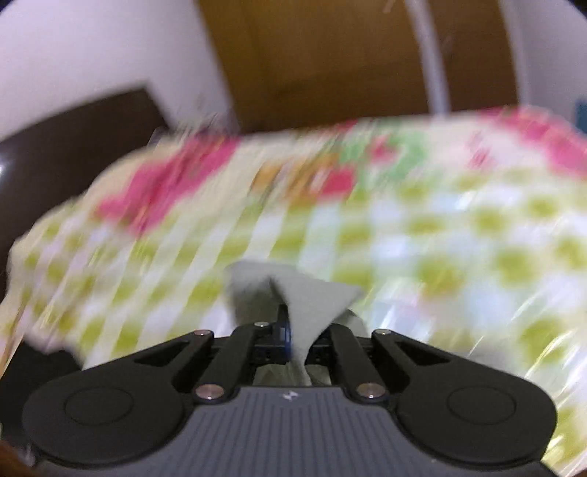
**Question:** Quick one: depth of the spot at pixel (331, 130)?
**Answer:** 1.098 metres.

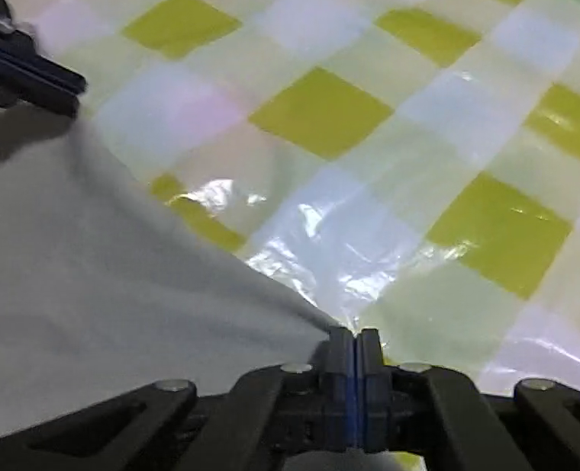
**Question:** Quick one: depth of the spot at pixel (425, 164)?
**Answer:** 0.283 metres.

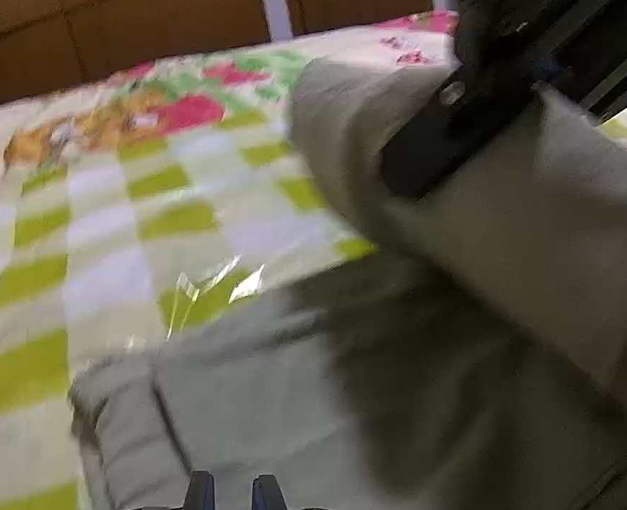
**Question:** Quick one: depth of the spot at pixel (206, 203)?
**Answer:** 0.401 metres.

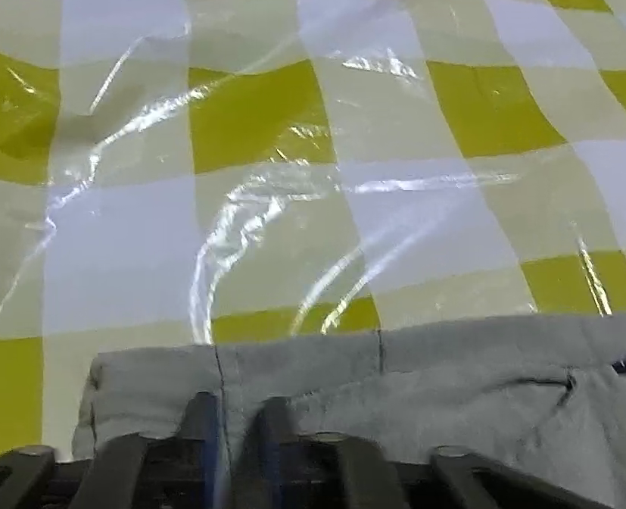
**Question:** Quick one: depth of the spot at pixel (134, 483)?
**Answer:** 0.079 metres.

